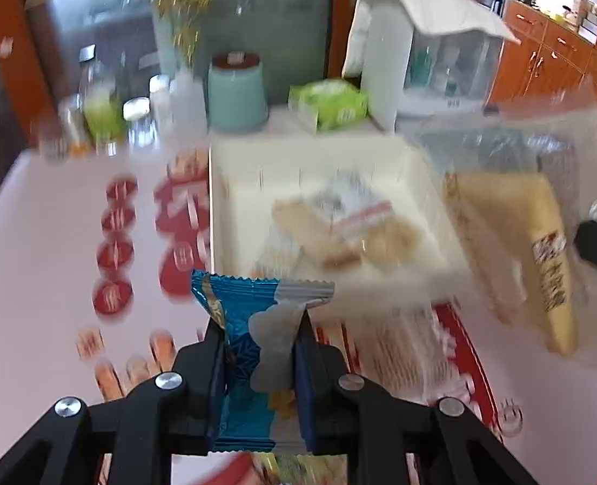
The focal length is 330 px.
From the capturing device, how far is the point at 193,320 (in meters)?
0.348

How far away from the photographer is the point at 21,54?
373 millimetres

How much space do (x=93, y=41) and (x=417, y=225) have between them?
2.102 feet

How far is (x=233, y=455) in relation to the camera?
26.3 cm

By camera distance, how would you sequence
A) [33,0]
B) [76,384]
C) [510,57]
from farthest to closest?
[510,57], [33,0], [76,384]

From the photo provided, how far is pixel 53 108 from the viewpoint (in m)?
0.483

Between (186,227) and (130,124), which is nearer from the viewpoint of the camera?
(186,227)

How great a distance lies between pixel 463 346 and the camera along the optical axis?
353 mm

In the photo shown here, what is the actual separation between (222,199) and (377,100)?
36.2cm

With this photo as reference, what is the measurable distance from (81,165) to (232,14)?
15.70 inches

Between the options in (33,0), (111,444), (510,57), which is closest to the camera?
(111,444)

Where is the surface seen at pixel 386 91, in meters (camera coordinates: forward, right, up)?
(0.541, 0.164, 0.267)

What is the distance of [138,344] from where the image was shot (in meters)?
0.322

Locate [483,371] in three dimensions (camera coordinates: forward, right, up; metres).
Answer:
(0.333, 0.226, -0.152)

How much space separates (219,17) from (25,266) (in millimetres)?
541

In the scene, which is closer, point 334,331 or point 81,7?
point 334,331

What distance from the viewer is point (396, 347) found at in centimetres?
30.6

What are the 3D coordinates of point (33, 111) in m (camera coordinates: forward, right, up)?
(0.465, -0.515, 0.263)

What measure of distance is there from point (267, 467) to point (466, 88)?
66.6cm

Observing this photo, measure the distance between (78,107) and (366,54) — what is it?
543 mm

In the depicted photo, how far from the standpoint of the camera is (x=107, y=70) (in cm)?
49.3

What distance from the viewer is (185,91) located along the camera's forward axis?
1.621ft
